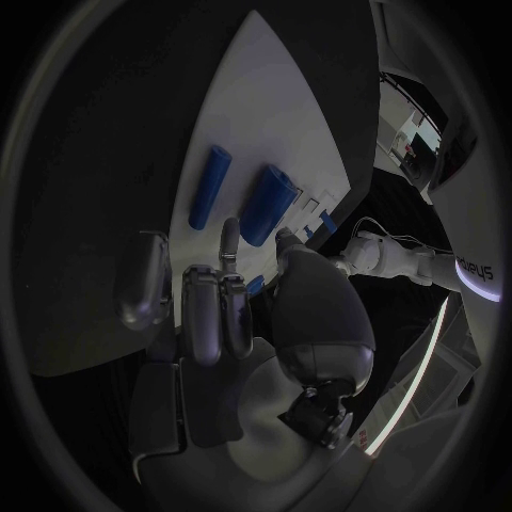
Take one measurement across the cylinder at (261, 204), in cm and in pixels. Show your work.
Real span ≈ 3.0 cm
Opposite edges: (249, 198), (281, 215)
Span in the image = √((281 - 249)² + (215 - 198)²) = 36 px
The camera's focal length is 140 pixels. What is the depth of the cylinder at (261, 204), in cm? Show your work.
Depth = focal length · real span / span in the image = 140 · 3.0 / 36 = 11.7 cm
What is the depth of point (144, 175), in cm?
6.7
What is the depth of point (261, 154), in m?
0.102
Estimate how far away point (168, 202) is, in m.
0.090
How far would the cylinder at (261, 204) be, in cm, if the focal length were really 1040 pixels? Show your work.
Depth = focal length · real span / span in the image = 1040 · 3.0 / 36 = 86.7 cm
